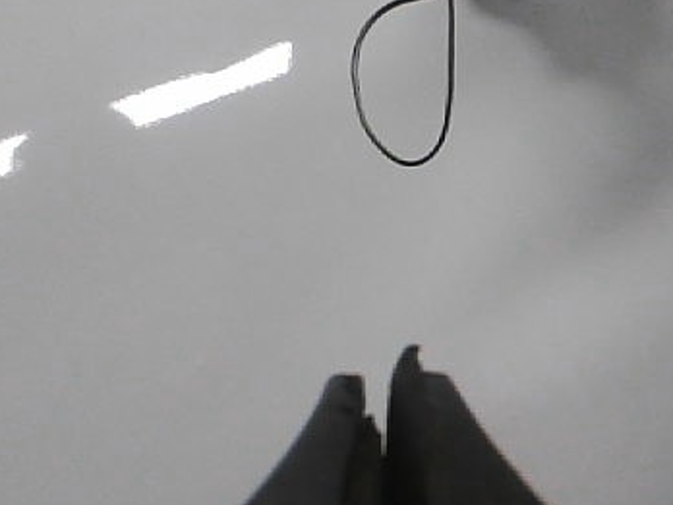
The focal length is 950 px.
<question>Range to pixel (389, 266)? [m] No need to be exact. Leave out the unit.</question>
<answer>0.41</answer>
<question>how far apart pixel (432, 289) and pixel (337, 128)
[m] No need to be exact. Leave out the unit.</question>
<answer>0.08</answer>
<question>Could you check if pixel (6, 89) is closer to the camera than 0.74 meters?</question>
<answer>yes</answer>
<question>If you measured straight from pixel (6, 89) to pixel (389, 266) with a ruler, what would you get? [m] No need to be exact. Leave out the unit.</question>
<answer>0.17</answer>
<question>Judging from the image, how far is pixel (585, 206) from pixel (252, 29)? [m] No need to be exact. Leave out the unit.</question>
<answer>0.18</answer>
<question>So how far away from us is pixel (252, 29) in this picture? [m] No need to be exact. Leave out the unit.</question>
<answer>0.39</answer>
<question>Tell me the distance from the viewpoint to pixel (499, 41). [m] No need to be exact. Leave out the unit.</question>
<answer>0.43</answer>
